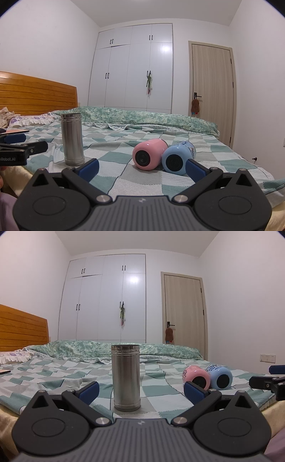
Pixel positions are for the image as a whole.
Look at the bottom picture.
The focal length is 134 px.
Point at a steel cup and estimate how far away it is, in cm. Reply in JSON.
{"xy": [126, 377], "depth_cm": 26.8}
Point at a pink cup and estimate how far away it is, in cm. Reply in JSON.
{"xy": [196, 376], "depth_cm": 35.4}
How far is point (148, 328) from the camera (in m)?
2.331
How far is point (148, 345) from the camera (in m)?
1.223
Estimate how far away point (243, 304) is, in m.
1.378
